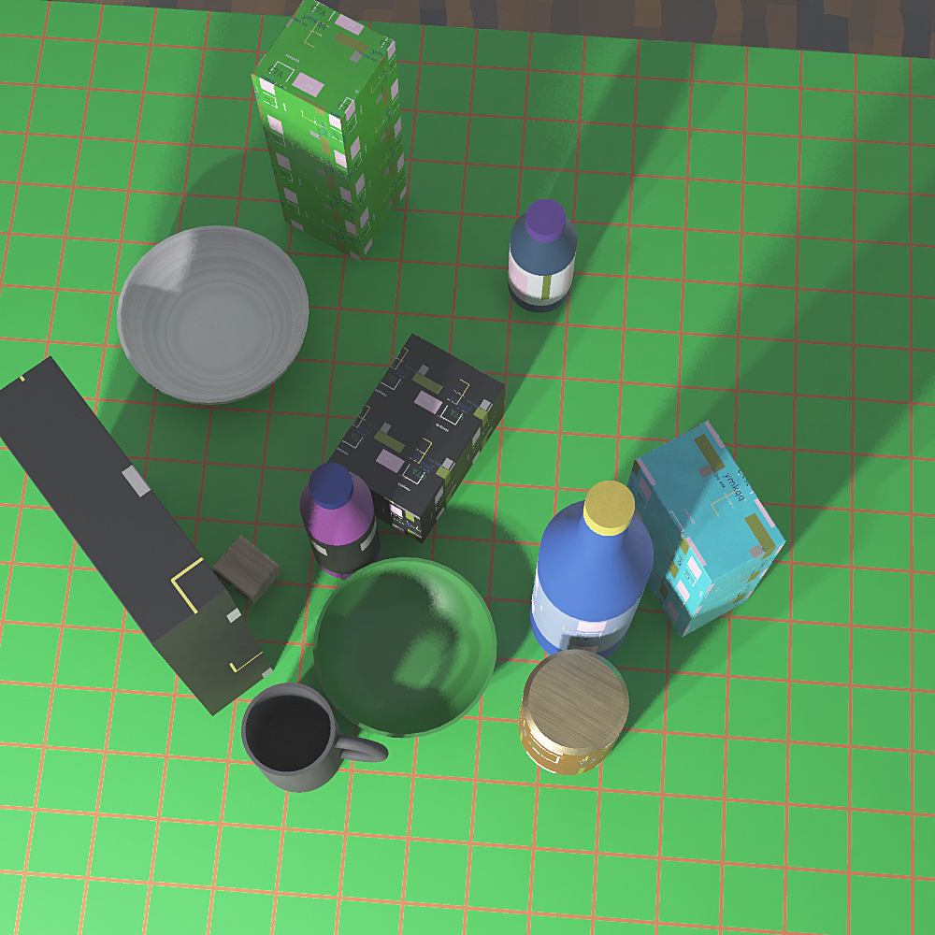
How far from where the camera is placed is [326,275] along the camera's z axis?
1.404m

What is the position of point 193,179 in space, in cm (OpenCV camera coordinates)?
(-22.9, -24.0, 143.1)

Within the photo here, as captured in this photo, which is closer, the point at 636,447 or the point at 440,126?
the point at 636,447

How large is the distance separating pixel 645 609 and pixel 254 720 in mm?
311

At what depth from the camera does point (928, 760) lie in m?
1.283

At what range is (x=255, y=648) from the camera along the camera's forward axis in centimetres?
121.4

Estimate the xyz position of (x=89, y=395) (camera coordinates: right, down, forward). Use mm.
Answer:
(-303, -57, 1372)

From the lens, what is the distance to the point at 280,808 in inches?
50.09

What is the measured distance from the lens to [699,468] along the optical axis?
1170 millimetres

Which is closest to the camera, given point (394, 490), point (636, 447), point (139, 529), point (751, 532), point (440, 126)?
point (139, 529)

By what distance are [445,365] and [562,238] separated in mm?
130

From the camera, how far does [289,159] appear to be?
1.296 meters

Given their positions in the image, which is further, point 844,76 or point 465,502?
point 844,76

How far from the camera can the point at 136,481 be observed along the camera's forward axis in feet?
3.535

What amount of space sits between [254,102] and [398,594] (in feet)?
1.471

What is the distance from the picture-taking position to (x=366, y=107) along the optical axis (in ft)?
4.012

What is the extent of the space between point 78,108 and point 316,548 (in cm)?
46.3
